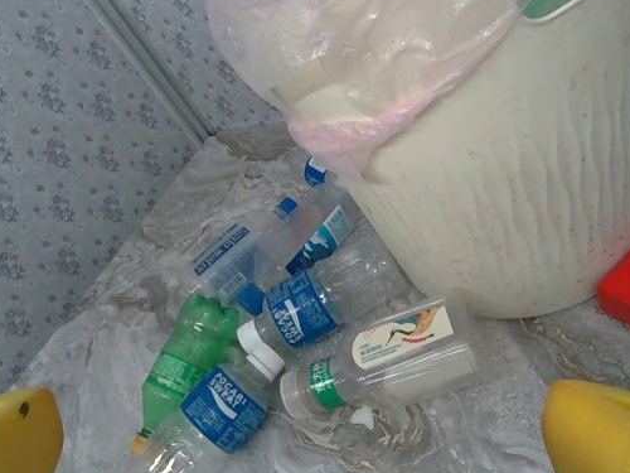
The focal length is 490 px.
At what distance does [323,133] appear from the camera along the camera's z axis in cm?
29.6

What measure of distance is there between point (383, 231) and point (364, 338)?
0.084 m

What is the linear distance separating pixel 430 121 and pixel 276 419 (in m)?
0.302

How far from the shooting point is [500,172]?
0.924ft

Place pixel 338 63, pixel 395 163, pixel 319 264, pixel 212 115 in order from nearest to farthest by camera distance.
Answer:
1. pixel 338 63
2. pixel 395 163
3. pixel 319 264
4. pixel 212 115

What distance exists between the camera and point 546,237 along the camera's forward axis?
32.4 cm

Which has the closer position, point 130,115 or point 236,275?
point 236,275

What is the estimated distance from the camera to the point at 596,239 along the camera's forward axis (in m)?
0.337

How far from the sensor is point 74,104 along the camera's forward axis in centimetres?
77.6

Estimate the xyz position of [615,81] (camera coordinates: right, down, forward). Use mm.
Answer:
(158, -81, 260)

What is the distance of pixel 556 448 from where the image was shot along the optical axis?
9.3 centimetres

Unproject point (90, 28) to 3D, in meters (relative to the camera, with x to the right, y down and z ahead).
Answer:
(-0.373, -0.345, 0.787)

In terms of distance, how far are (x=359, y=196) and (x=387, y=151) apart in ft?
0.256

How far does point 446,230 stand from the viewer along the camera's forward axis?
33.1cm

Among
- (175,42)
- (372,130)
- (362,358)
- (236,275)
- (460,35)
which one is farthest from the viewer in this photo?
(175,42)

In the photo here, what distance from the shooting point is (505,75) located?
0.774ft

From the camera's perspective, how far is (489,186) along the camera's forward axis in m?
0.290

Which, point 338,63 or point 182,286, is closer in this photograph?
point 338,63

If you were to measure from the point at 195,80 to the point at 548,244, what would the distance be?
72.1 centimetres

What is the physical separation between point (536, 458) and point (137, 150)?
30.47 inches

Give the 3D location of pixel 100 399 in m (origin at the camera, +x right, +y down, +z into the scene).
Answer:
(-0.250, 0.189, 0.566)

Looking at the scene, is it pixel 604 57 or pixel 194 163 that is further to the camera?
pixel 194 163

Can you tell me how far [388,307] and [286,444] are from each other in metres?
0.152
